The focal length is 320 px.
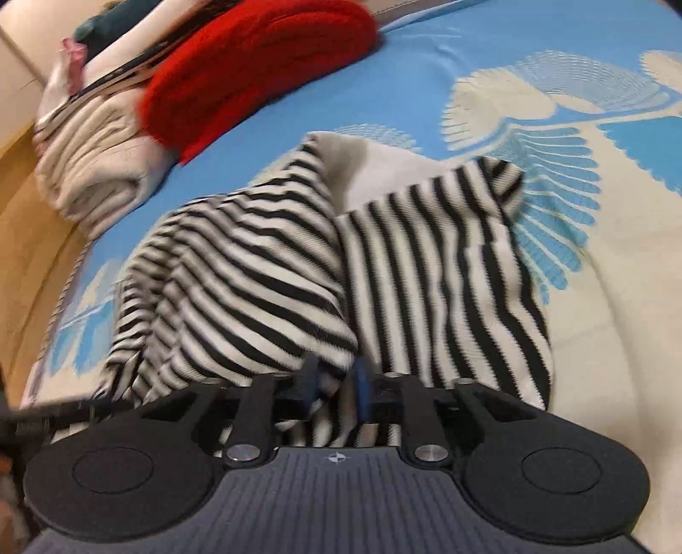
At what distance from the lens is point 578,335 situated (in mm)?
137

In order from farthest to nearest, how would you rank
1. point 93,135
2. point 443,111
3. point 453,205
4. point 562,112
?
1. point 93,135
2. point 443,111
3. point 562,112
4. point 453,205

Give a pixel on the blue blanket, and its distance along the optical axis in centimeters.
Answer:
[469,51], 35.7 centimeters

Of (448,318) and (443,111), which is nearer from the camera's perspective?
(448,318)

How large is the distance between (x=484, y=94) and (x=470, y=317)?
0.28 meters

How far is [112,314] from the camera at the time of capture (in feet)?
1.54

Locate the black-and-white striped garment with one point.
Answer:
(255, 264)

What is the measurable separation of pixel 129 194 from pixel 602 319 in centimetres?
100.5

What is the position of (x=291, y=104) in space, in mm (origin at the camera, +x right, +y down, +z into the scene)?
(-97, -354, 541)

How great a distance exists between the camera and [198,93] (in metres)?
0.56

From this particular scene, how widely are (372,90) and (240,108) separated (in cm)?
36.3

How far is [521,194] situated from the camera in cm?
18.7

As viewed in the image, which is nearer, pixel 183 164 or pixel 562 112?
pixel 562 112

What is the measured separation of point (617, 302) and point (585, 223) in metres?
0.06

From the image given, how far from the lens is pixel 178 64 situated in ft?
1.61

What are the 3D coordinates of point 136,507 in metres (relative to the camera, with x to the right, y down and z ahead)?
(-0.035, 0.037, 0.036)

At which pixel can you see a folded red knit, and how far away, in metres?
(255, 72), 0.549 metres

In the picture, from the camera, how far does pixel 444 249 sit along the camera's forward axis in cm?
17.4

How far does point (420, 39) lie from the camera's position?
0.46m

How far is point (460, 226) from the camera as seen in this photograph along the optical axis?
6.93 inches
